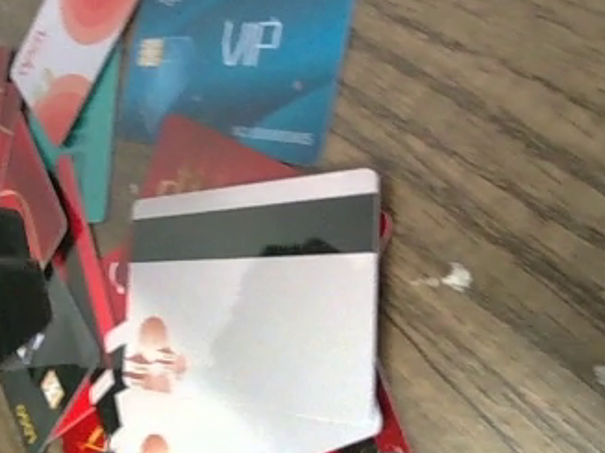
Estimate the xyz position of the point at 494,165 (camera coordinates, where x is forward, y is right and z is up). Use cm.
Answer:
(14.3, 3.7, 1.2)

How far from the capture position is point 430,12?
0.16 metres

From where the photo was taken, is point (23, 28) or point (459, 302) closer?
point (459, 302)

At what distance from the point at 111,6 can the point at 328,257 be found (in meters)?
0.13

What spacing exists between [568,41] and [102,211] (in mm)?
147

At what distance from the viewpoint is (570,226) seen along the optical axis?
13.2 centimetres

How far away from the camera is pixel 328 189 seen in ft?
0.54

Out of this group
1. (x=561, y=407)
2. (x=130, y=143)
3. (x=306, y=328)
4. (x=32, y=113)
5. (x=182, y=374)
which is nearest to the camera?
(x=561, y=407)

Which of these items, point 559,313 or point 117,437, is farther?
point 117,437

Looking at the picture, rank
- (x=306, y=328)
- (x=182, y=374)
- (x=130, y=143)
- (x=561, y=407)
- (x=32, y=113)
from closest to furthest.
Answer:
(x=561, y=407), (x=306, y=328), (x=182, y=374), (x=130, y=143), (x=32, y=113)

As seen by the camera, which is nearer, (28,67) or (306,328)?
(306,328)

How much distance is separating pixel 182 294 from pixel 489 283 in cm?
8.5

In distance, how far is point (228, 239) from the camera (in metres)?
0.18

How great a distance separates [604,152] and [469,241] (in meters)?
0.03

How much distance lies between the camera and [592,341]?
0.13 metres

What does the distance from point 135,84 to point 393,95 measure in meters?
0.10

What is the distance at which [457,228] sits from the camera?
0.15 m

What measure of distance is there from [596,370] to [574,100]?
0.05 meters

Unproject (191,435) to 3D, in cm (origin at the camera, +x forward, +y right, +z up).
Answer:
(18.4, -2.9, -5.4)

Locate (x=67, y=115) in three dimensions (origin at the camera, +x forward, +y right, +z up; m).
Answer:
(0.244, -0.081, 0.038)

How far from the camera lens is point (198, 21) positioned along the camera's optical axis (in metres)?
0.21

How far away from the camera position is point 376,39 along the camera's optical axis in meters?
0.17

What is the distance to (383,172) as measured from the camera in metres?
0.16
